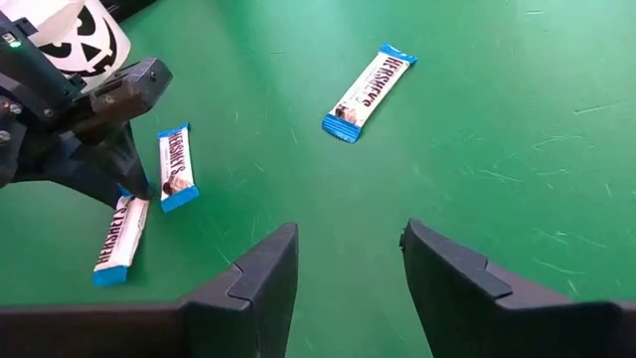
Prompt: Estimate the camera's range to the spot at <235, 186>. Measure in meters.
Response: The camera is 0.261 meters from the spot at <235, 186>.

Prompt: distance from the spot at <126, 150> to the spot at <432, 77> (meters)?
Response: Best guess: 0.248 meters.

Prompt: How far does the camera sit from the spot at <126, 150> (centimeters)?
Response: About 25.4 centimeters from the camera.

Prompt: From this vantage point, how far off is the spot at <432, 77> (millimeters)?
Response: Roughly 252 millimeters from the viewpoint.

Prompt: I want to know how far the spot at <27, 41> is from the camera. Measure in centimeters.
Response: 20.1 centimeters or so.

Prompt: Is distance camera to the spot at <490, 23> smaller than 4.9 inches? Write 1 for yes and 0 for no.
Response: 0

